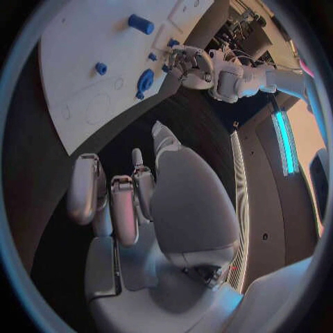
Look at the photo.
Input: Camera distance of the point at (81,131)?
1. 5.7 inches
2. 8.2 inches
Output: 1
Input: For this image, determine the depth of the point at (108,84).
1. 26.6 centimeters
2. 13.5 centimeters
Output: 2
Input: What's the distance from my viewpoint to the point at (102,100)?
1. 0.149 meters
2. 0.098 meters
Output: 1
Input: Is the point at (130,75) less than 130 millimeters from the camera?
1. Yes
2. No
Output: 2
